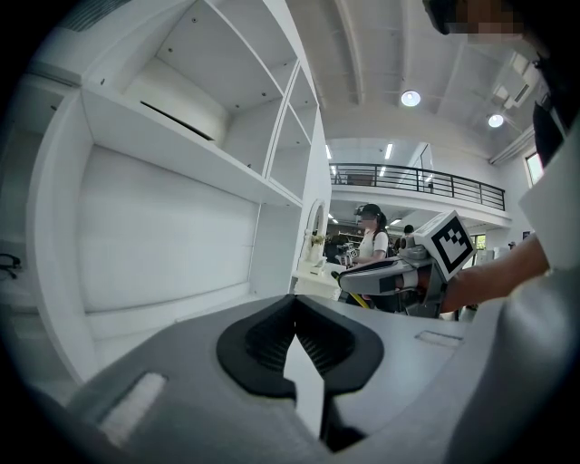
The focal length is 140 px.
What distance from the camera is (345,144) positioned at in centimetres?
423.5

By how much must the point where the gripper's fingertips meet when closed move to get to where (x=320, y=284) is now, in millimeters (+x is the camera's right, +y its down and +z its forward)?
(238, 453, 1049)

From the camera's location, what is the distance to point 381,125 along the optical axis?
10.950 ft

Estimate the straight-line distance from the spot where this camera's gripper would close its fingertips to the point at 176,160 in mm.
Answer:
380

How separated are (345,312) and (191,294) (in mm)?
579

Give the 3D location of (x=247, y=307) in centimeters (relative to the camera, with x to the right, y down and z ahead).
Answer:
(-3.1, 5.5, 8.3)

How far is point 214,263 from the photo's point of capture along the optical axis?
51.4 centimetres

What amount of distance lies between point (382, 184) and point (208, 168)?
4.857 metres

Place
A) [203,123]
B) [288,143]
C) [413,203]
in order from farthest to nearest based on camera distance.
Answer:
[413,203] → [288,143] → [203,123]

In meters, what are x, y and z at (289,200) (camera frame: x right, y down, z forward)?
(-0.013, -0.103, 0.520)

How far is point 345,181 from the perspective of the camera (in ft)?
14.508

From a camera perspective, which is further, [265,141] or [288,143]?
[288,143]

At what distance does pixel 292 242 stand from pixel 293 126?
1.672 ft

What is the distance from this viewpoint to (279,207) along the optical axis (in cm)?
67.0

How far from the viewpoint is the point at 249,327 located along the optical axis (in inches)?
2.39

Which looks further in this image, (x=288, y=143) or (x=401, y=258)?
(x=288, y=143)

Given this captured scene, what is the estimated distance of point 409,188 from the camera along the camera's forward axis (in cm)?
344.2

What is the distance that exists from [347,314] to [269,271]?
24.79 inches

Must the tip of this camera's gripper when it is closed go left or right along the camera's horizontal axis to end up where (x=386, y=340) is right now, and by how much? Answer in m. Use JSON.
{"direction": "right", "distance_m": 0.036}

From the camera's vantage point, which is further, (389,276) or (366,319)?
(389,276)

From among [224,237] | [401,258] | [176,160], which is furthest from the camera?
[224,237]

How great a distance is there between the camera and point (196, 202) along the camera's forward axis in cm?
41.6

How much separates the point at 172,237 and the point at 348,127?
17.499ft

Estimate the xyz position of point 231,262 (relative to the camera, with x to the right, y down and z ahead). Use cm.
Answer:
(-28.6, 16.3, 59.9)

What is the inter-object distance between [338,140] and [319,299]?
5501mm

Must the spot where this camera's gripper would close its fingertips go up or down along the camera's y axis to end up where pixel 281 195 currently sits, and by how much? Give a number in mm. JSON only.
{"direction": "up", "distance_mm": 163}

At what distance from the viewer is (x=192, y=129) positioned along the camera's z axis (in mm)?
181
